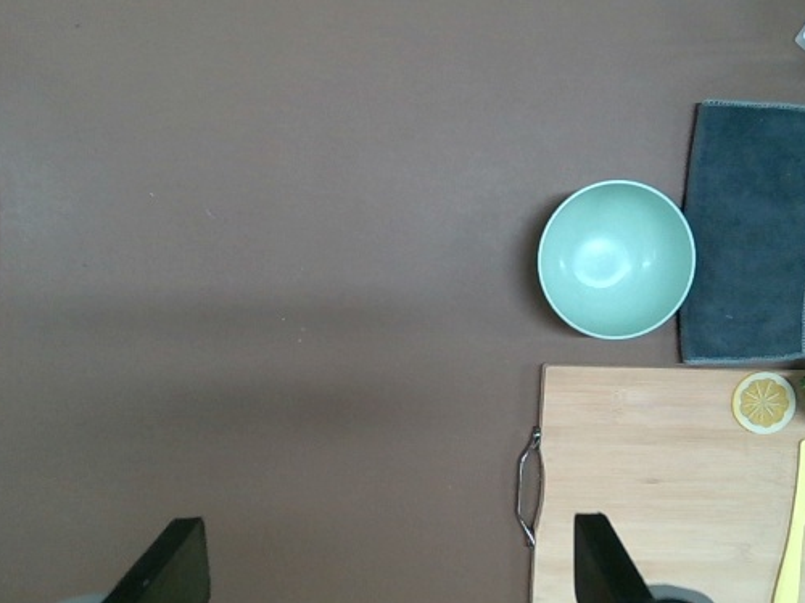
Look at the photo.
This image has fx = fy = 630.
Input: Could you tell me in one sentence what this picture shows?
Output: A brownish-grey tabletop seen from above holds a mint green bowl, a dark blue cloth and a light wooden board with a lemon slice and a yellow utensil on it, with two dark gripper fingers at the bottom edge.
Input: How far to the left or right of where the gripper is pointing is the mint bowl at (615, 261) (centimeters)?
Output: right by 17.9 cm
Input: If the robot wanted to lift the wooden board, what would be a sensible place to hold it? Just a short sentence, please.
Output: Grip it by the metal handle on its left edge.
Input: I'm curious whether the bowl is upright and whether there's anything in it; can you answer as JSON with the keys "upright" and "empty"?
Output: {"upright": true, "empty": true}
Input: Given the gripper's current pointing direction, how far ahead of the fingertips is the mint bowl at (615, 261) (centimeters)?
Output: approx. 40.4 cm
